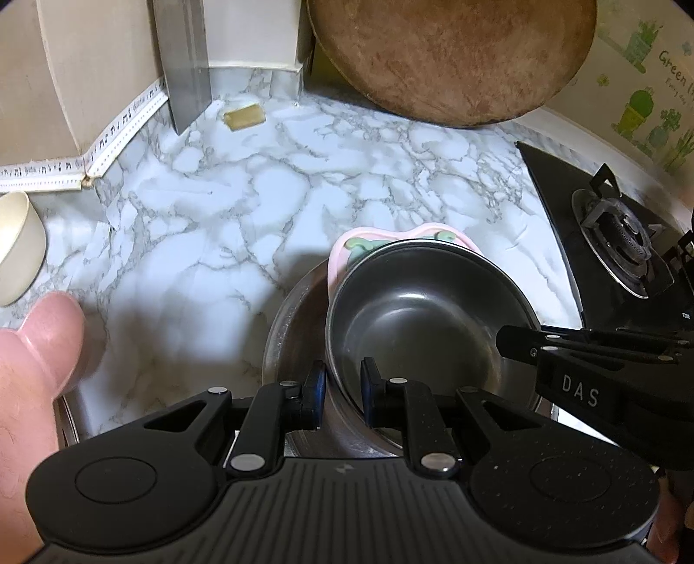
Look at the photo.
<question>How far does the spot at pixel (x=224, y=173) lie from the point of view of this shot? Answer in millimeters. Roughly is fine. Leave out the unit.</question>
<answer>309</answer>
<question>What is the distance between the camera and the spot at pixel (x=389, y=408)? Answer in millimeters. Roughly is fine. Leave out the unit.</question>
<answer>96</answer>
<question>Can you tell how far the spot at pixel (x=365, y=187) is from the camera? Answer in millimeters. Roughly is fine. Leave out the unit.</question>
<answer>327</answer>
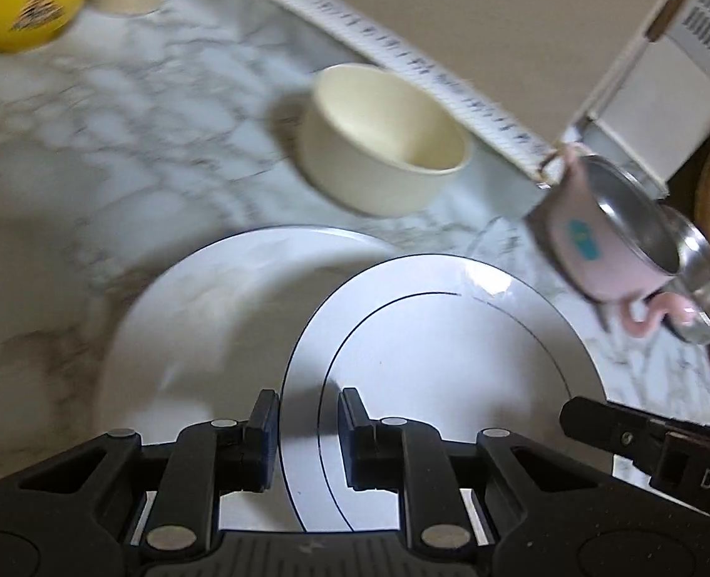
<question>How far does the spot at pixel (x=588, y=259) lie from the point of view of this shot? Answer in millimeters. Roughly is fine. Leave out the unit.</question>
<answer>335</answer>
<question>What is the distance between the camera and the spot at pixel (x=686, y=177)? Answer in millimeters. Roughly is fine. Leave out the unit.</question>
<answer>473</answer>
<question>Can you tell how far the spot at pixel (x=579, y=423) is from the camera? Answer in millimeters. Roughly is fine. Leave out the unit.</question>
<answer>190</answer>
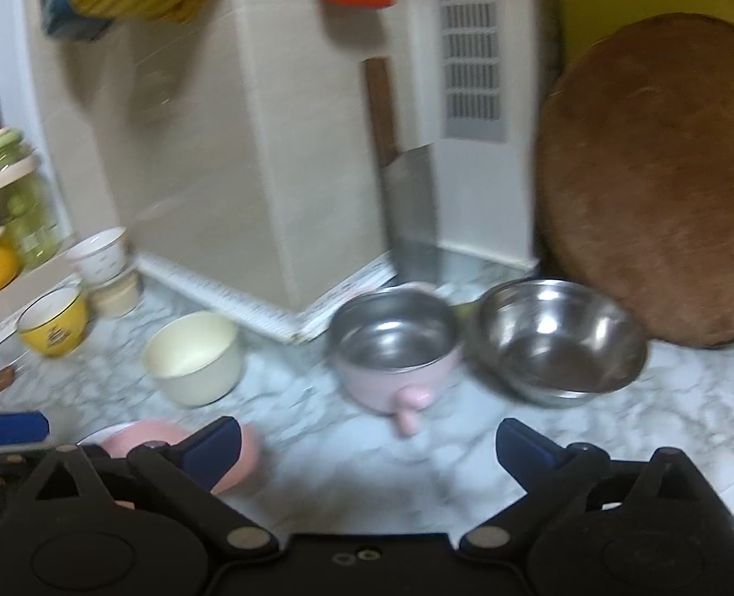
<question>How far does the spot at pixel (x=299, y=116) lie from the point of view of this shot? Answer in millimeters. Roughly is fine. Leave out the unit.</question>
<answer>332</answer>
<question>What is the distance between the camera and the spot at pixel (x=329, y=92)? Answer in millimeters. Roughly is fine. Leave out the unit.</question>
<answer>348</answer>
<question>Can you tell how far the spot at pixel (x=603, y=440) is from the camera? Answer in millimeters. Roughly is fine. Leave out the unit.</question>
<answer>311</answer>
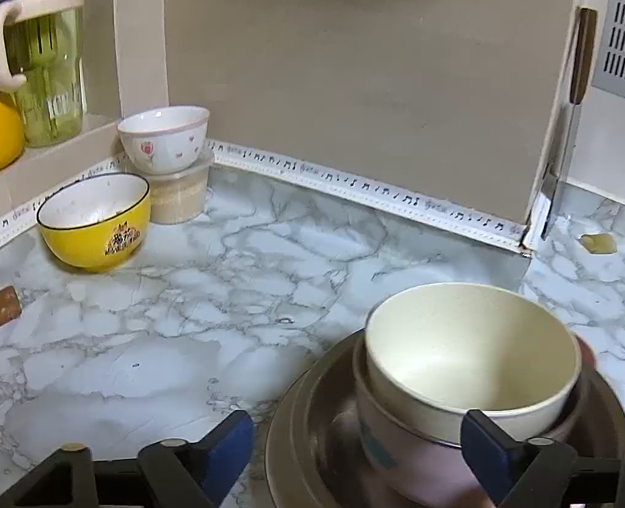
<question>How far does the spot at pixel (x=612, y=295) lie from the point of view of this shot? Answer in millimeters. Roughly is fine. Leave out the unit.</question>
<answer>456</answer>
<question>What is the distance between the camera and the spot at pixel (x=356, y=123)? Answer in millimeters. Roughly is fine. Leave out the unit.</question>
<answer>475</answer>
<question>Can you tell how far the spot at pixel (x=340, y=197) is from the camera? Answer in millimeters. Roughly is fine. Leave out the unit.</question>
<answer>510</answer>
